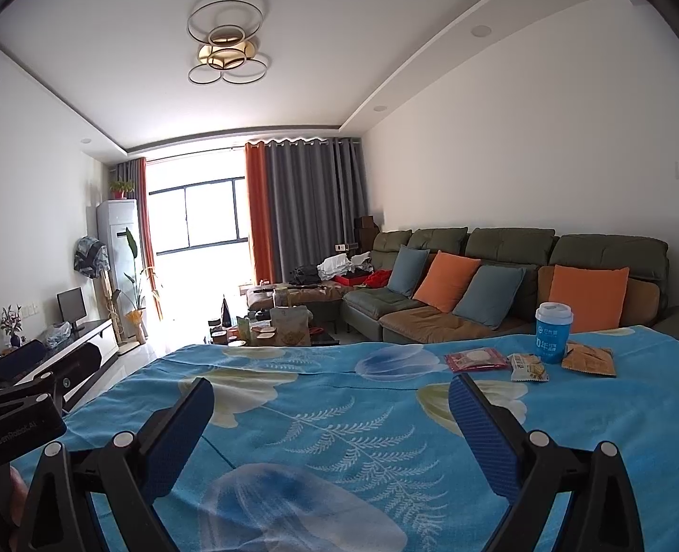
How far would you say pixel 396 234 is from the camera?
9.692 ft

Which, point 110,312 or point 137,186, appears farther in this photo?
point 137,186

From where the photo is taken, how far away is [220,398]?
0.316 m

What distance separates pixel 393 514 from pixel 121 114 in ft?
10.704

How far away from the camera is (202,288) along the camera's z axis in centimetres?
373.5

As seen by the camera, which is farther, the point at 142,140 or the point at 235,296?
the point at 235,296

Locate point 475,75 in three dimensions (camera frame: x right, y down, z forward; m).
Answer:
(1.085, -1.622, 1.724)

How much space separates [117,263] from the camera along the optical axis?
2670 mm

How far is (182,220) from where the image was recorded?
3574mm

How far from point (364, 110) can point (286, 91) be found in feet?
3.220

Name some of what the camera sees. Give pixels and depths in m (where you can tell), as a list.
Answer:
- blue flowered cloth (327, 444): 0.233 m
- orange wrapper (588, 358)
- white-green wrapper (528, 367): 0.302 m
- green sofa (527, 287): 1.315 m
- pink wrapper (477, 358): 0.362 m
- blue paper cup (554, 333): 0.314 m

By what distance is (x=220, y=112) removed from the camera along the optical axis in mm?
2612

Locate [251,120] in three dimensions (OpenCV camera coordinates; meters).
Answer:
(-1.027, -1.878, 3.004)

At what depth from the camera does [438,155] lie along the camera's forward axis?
7.948 ft

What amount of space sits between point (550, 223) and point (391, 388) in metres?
1.698

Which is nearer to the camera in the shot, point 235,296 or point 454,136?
point 454,136

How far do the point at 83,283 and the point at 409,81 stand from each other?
12.828 feet

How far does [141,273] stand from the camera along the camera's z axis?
301.5 centimetres
